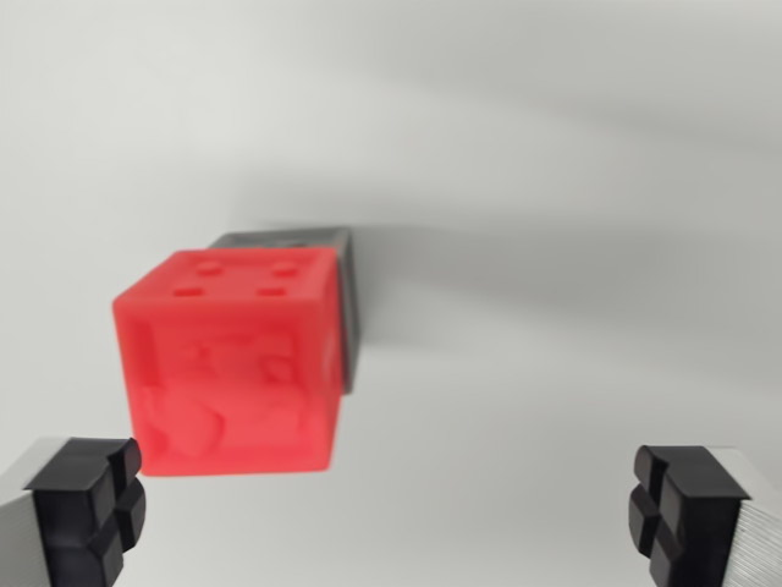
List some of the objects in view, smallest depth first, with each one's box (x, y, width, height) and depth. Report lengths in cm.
- red cube: [114, 247, 231, 229], 17.0 cm
- gray cube: [210, 227, 150, 166], 24.8 cm

